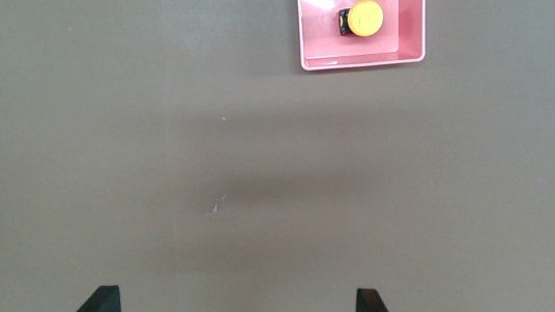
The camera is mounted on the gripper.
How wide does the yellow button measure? 3.9 cm
